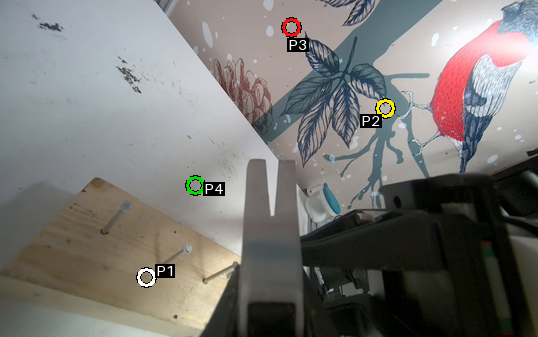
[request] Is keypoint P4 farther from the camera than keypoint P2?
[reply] No.
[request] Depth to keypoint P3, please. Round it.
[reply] 52 cm.
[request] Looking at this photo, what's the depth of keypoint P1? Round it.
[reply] 16 cm.
